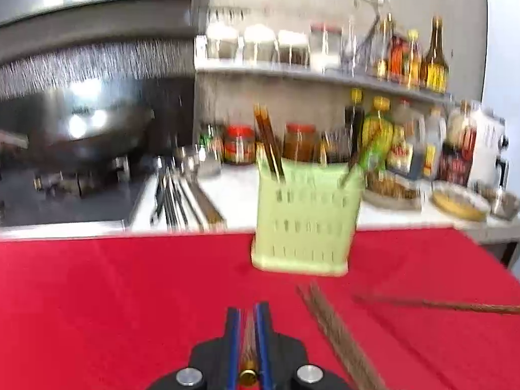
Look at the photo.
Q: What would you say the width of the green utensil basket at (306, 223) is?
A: ~0.136 m
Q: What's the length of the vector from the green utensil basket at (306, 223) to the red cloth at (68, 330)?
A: ~0.322 m
